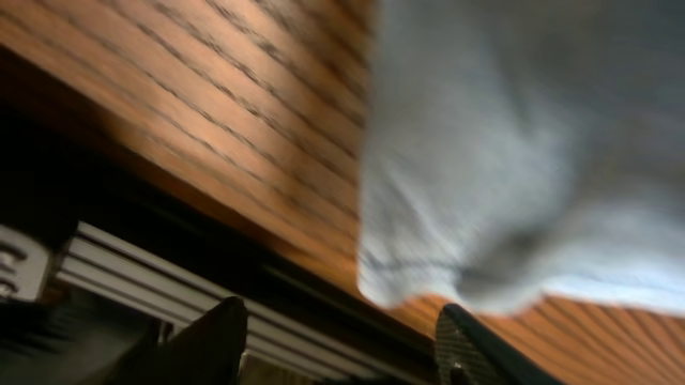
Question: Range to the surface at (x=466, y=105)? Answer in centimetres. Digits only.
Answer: 6.2

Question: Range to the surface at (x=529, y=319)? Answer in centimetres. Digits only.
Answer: 12.4

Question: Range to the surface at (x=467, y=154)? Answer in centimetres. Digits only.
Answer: 7.0

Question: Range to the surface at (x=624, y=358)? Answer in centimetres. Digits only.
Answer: 13.4

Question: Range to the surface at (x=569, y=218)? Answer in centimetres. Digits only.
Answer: 7.9

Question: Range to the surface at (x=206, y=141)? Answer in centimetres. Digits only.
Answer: 8.3

